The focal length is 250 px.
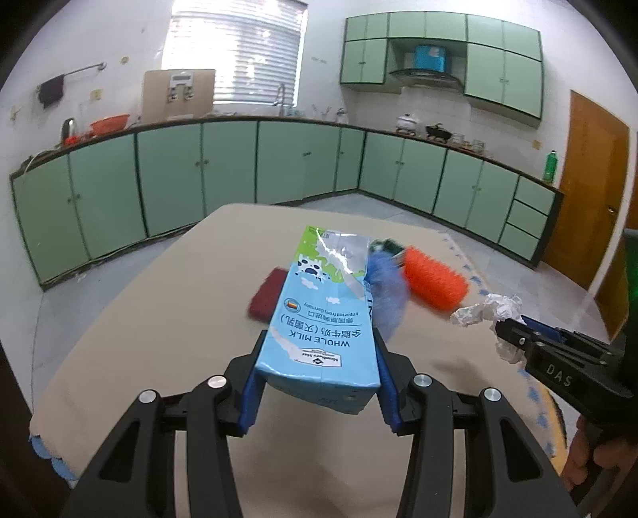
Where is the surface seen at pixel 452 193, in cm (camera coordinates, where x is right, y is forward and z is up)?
(123.0, 193.5, 71.7)

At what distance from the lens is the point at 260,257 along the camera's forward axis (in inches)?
13.80

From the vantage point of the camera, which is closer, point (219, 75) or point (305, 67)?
point (219, 75)

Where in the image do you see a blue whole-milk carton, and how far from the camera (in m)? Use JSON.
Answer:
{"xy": [323, 319], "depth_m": 0.114}

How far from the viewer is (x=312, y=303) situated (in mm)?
122

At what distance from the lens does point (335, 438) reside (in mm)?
149

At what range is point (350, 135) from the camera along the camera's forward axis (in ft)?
7.165

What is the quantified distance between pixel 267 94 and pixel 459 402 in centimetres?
255.0

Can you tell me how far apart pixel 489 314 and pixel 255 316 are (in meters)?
0.223

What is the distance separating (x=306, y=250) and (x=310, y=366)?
8.1cm

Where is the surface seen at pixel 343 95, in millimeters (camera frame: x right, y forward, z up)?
(297, 2449, 2188)

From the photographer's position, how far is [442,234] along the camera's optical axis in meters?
0.495

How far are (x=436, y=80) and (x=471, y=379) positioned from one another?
265.3 cm

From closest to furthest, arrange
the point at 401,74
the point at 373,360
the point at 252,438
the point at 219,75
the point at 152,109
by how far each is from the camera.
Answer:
the point at 373,360, the point at 252,438, the point at 152,109, the point at 219,75, the point at 401,74

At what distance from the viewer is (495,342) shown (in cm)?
23.4

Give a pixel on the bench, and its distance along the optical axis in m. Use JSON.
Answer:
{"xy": [160, 311], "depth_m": 0.235}

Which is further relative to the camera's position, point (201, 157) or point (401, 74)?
point (401, 74)

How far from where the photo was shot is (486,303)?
174mm

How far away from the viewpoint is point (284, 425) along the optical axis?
0.155 meters
